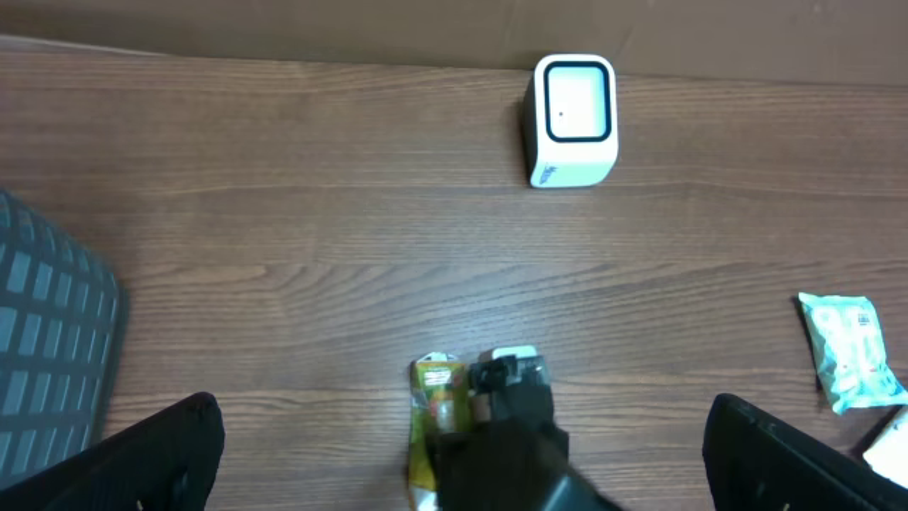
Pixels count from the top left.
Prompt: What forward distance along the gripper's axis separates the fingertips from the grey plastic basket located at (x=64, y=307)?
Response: Around 8.3 inches.

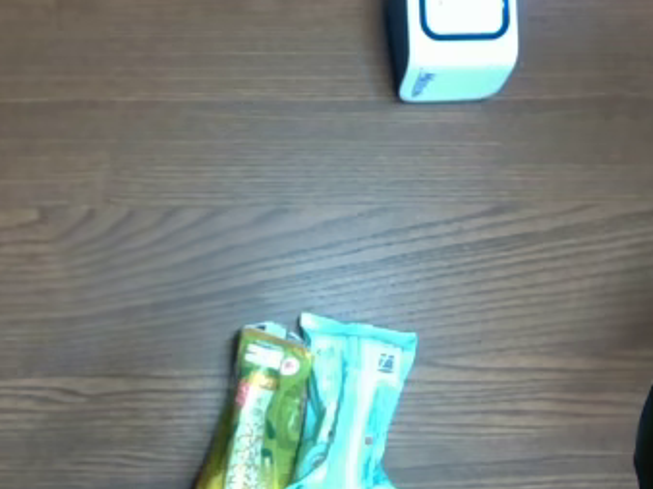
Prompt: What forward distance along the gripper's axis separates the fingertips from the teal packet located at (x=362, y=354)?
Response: Around 11.0 inches.

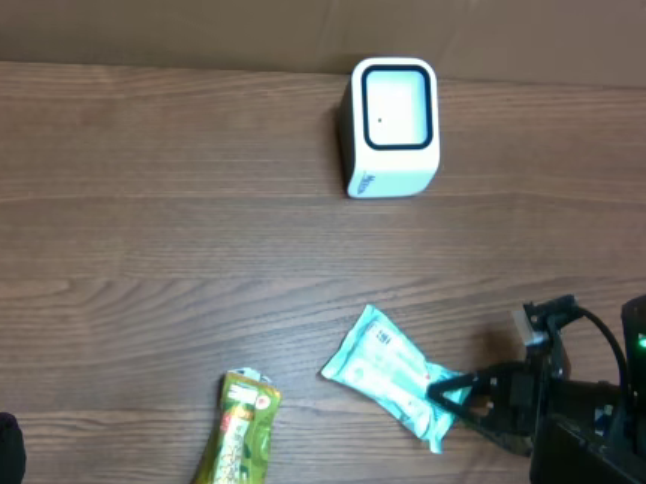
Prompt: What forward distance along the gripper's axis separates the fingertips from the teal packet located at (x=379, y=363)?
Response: Around 12.2 inches.

